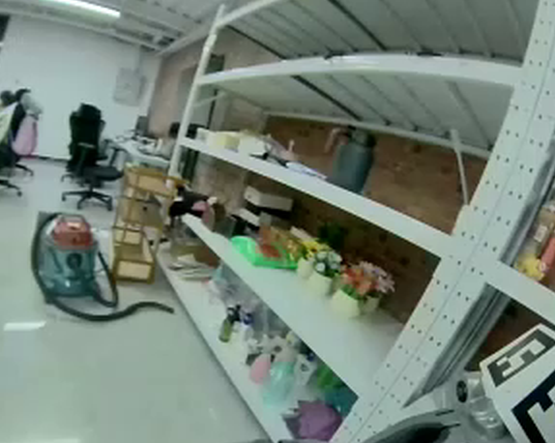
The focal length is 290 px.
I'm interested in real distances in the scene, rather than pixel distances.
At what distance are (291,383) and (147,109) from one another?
614.2 cm

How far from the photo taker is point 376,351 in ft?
2.987

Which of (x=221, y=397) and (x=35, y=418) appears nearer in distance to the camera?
(x=35, y=418)

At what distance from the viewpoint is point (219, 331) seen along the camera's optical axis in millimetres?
1384

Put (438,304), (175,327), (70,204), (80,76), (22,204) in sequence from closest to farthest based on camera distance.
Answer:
1. (438,304)
2. (175,327)
3. (22,204)
4. (70,204)
5. (80,76)

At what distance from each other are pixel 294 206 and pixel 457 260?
1447 millimetres

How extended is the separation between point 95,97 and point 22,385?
5800 mm

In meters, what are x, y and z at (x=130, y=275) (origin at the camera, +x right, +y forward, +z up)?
(-1.015, 1.868, -0.339)

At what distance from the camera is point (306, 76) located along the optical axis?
126.0cm

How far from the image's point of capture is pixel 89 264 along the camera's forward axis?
1540 mm

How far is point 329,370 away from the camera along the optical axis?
3.868 feet

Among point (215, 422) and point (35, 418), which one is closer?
point (35, 418)

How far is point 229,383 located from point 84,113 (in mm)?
3282

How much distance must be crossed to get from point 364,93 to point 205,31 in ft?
11.733

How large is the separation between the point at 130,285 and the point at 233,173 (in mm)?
1350

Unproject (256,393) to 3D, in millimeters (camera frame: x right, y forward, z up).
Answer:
(-92, 1093, -726)

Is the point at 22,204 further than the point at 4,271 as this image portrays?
Yes

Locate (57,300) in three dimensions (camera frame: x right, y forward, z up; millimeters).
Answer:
(-1190, 1310, -367)

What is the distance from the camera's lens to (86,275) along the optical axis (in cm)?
152.6

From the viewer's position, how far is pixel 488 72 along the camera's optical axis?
62.9 centimetres

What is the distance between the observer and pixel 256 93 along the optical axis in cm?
186.2

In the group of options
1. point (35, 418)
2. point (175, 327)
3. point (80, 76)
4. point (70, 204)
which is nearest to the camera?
point (35, 418)

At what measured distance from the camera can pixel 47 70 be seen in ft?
14.816
